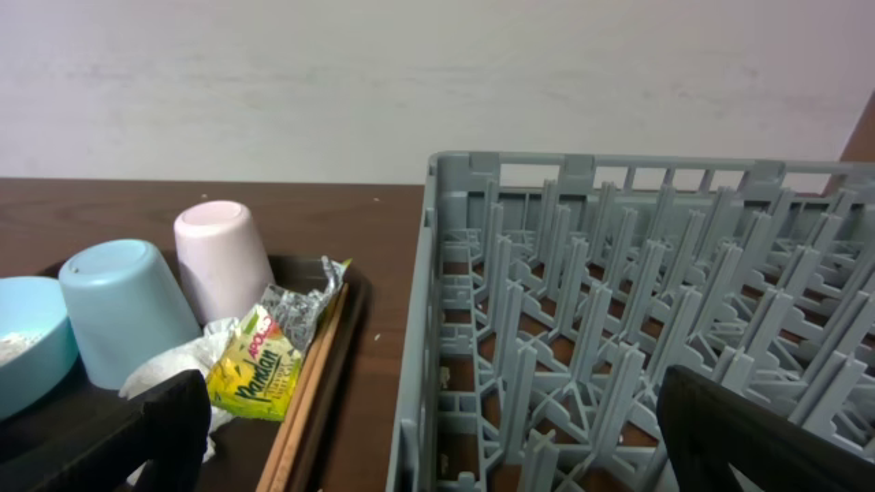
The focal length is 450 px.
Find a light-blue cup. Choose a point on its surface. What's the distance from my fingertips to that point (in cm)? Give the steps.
Where the fingertips would meet: at (432, 407), depth ≈ 9.5 cm
Light-blue cup: at (131, 319), depth ≈ 28.2 cm
Forward = object depth − fingertip depth = 28.2 − 9.5 = 18.7 cm
Right of the fingertips ≈ -19.3 cm
Down from the fingertips ≈ 1.3 cm
Distance = √(forward² + right² + down²) = √(18.7² + (-19.3)² + 1.3²) = 26.9 cm
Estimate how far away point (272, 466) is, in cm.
24.9
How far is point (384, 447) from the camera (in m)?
0.273
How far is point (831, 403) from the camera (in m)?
0.223
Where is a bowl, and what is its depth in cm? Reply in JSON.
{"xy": [34, 320], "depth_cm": 33.5}
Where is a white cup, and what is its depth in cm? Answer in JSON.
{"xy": [226, 274], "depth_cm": 33.5}
